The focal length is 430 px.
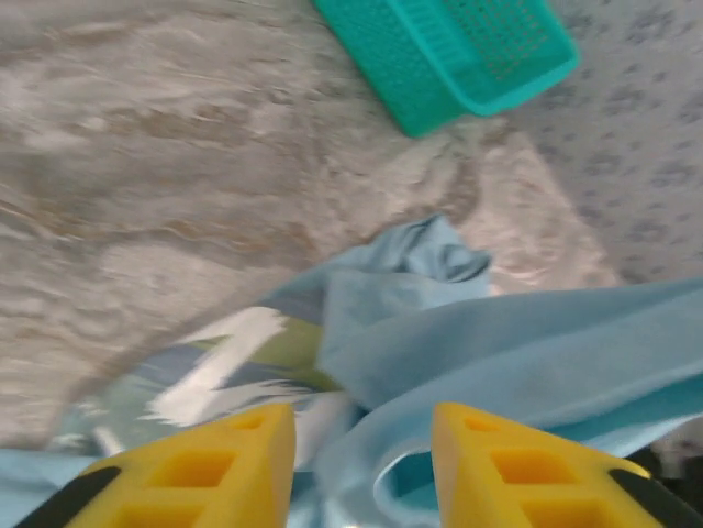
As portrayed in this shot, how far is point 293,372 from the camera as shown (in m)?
0.316

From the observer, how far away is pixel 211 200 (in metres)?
0.354

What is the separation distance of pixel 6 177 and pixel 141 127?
100 millimetres

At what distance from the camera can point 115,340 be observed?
0.290m

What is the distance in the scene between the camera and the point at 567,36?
1.706 ft

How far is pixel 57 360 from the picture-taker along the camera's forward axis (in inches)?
10.70

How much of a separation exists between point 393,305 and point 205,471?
0.954ft

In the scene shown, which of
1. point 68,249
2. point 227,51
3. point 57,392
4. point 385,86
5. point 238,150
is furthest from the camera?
point 385,86

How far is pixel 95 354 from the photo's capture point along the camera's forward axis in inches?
11.10

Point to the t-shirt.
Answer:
(494, 341)

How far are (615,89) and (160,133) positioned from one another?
0.554 meters

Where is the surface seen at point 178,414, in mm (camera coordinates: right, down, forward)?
(-114, 96, 274)

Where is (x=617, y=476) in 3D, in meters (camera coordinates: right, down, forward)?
(0.037, 0.030, 0.061)

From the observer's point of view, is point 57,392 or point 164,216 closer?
point 57,392

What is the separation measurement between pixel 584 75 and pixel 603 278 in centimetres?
27.6

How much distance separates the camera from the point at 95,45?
1.152 feet

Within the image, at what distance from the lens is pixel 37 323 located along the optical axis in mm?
273

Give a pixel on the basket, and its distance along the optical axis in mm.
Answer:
(450,50), 576 mm

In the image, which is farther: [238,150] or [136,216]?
[238,150]
